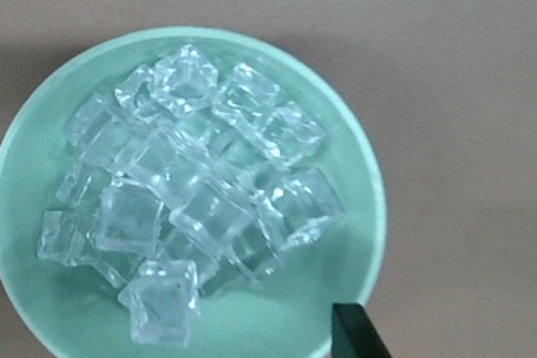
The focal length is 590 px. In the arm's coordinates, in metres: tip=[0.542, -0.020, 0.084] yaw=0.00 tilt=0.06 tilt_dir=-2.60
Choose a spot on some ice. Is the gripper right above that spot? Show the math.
Ice: pixel (158, 297)
Where the gripper would land: (175, 239)
Offset right in the image: about -0.007 m
Offset up in the image: about -0.022 m
Image right, in the arm's axes = (cos(yaw), sin(yaw)) = (cos(0.00), sin(0.00)) = (1.000, 0.000)
Image up, in the arm's axes = (-sin(yaw), cos(yaw)) = (0.000, 1.000)
Move = offset right * image right + offset up * image up = -0.007 * (1.000, 0.000) + (-0.022) * (0.000, 1.000) = (-0.007, -0.022) m
Goal = tip + move = (0.542, -0.020) + (-0.007, -0.022) = (0.535, -0.042) m
Length of the move = sqrt((-0.007)^2 + (-0.022)^2) = 0.023 m
Lined up (within 0.02 m)? 0.023 >= 0.02, so no
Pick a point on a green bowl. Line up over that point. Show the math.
Green bowl: pixel (263, 335)
Where the gripper would land: (175, 239)
Offset right in the image: about 0.032 m
Offset up in the image: about -0.032 m
Image right, in the arm's axes = (cos(yaw), sin(yaw)) = (cos(0.00), sin(0.00)) = (1.000, 0.000)
Image up, in the arm's axes = (-sin(yaw), cos(yaw)) = (0.000, 1.000)
Move = offset right * image right + offset up * image up = 0.032 * (1.000, 0.000) + (-0.032) * (0.000, 1.000) = (0.032, -0.032) m
Goal = tip + move = (0.542, -0.020) + (0.032, -0.032) = (0.574, -0.052) m
Length of the move = sqrt(0.032^2 + (-0.032)^2) = 0.045 m
Already lined up (within 0.02 m)? 0.045 >= 0.02, so no
